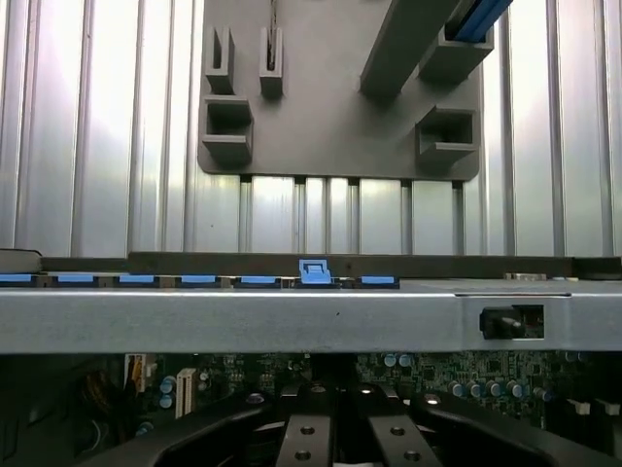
Q: Pixel 484,108 vs pixel 54,344, which is nearer the lens? Use a full sentence.
A: Checking pixel 484,108 against pixel 54,344, the one with less depth is pixel 54,344.
Q: Who is nearer to the camera, pixel 309,91 or pixel 382,439? Use a full sentence.
A: Comparing how far pixel 309,91 and pixel 382,439 are from the camera, the nearer is pixel 382,439.
Q: Any idea how far pixel 541,135 is from pixel 335,210? Use a full sentence.
A: Going straight from pixel 541,135 to pixel 335,210 covers 175mm.
Q: which is deeper pixel 335,210 or pixel 222,306
Use a full sentence.
A: Seen from the camera, of pixel 335,210 and pixel 222,306 the further one is pixel 335,210.
Q: Camera distance of pixel 541,135? Use a full sentence.
A: From the viewpoint of this photo, pixel 541,135 is 300mm away.
Q: What is the true 3D distance from pixel 309,91 to pixel 382,439? Use a full sentence.
A: The distance separating pixel 309,91 and pixel 382,439 is roughly 257mm.
